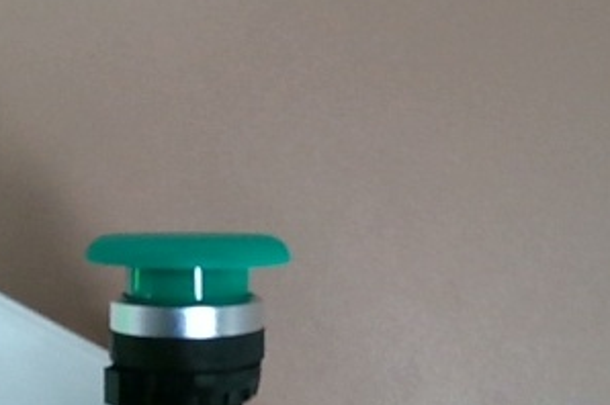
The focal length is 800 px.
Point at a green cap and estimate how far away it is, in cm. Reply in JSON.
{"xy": [172, 268], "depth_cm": 14.1}
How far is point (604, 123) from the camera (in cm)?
34.8
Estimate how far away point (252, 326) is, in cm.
14.4
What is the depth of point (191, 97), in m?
0.354
